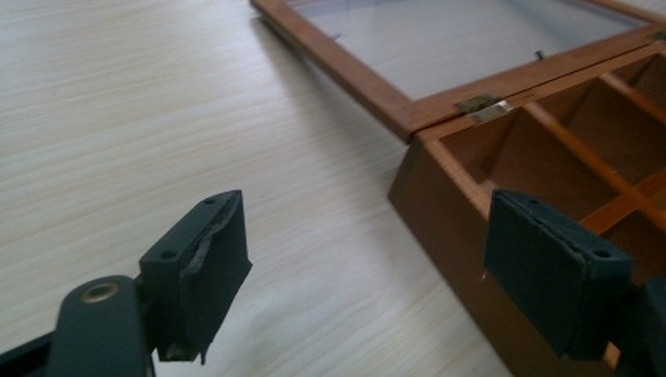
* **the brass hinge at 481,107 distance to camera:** 16.1 centimeters
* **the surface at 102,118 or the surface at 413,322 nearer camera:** the surface at 413,322
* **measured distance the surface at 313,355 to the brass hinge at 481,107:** 13.4 centimeters
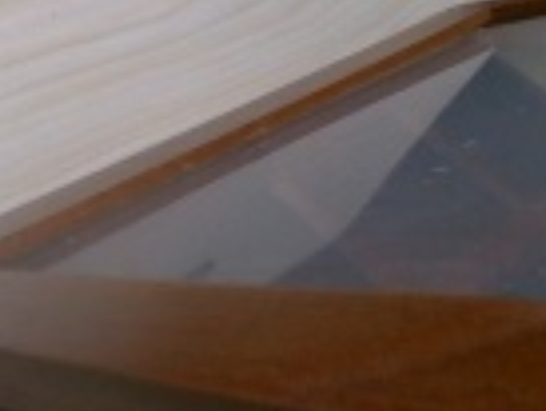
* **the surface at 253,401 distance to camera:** 8.0 centimeters
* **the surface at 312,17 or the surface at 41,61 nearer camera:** the surface at 41,61
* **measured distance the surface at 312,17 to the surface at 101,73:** 12.6 centimeters
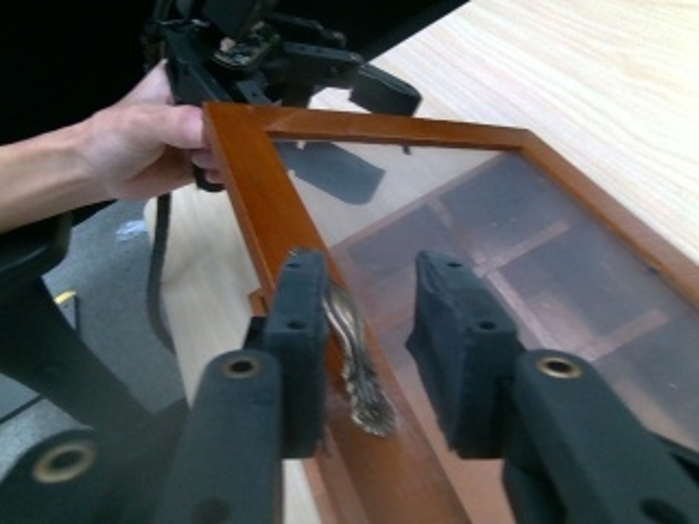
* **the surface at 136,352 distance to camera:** 125.0 centimeters
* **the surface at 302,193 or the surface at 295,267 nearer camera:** the surface at 295,267
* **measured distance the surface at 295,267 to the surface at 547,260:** 14.9 centimeters
